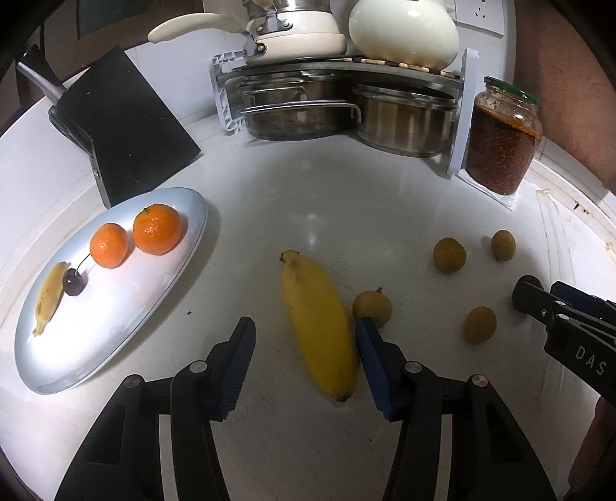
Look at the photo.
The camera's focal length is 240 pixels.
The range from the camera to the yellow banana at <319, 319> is 11.6 centimeters.
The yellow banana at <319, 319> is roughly 2.8 centimeters across.
